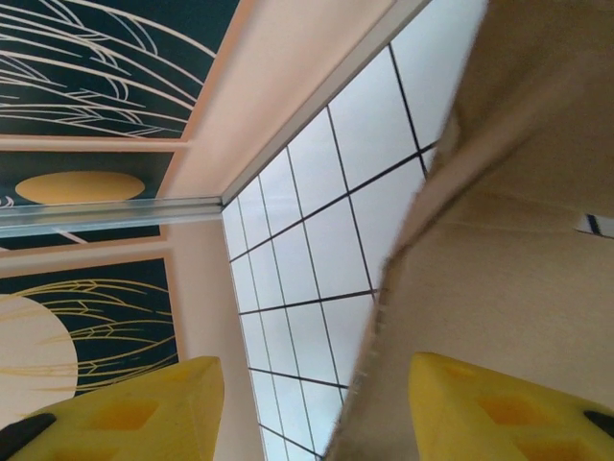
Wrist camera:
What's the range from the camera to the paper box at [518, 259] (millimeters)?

The camera is 215 millimeters from the paper box at [518, 259].

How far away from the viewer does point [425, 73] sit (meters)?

Estimated at 0.285 meters.

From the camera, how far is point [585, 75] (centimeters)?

Maybe 19.1 centimeters.

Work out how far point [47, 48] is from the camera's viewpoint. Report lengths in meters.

Close to 0.301 meters.

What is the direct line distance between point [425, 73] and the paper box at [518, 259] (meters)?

0.156 meters or so.

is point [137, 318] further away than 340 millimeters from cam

yep

